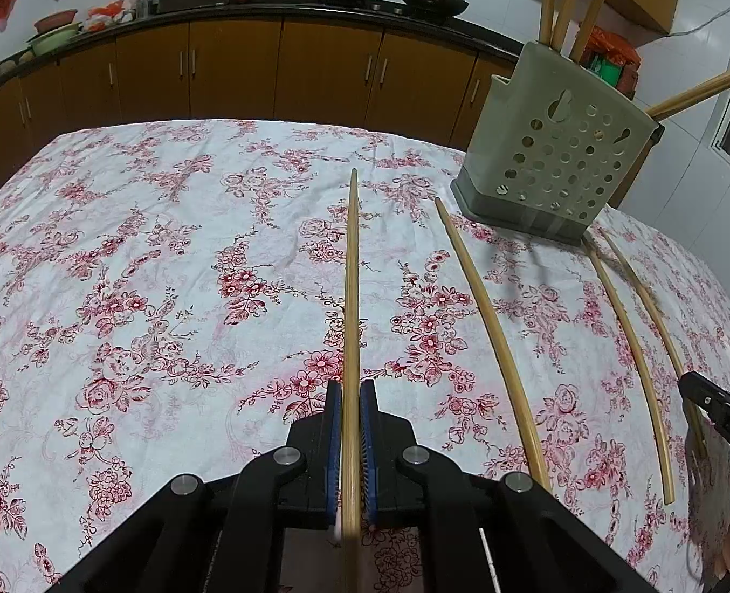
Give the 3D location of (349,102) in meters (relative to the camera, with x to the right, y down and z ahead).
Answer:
(-0.056, -0.786, 1.187)

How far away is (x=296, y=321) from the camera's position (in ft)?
0.493

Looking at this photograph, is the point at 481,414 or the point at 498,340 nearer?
the point at 481,414

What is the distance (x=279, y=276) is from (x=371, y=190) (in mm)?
111

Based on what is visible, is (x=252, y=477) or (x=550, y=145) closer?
(x=252, y=477)

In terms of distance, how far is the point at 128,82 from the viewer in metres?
0.945

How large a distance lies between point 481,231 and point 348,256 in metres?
0.113

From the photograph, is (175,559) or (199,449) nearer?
(175,559)

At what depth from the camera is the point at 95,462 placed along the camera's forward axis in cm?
8.5

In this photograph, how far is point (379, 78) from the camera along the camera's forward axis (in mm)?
1111

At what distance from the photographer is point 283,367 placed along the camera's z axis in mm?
134

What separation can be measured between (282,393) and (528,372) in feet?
0.401

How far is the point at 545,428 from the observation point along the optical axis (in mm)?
136

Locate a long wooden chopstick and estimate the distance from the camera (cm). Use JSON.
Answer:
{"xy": [351, 291], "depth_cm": 16.4}

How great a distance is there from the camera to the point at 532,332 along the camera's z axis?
6.93 inches

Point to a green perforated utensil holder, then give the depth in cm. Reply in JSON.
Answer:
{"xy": [556, 156], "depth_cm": 19.7}

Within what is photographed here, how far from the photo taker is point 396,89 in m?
1.148

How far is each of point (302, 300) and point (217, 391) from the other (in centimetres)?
6.1

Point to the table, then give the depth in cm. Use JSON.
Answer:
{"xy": [109, 280], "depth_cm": 14.0}

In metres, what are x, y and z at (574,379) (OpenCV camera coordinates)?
(0.120, 0.046, 0.159)
